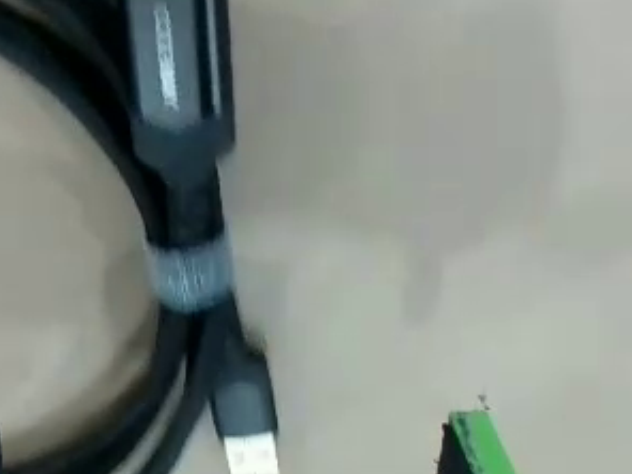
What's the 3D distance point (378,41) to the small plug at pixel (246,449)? roughly 97 mm
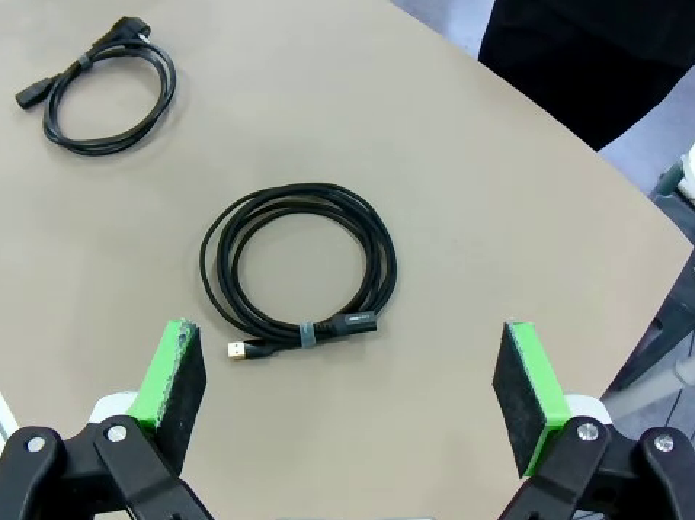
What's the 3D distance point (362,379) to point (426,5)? roughly 2054 mm
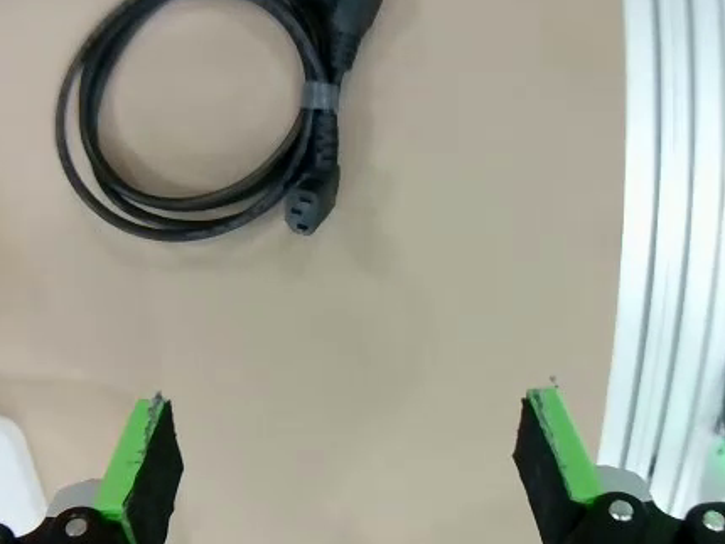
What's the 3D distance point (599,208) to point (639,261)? roughly 176 mm
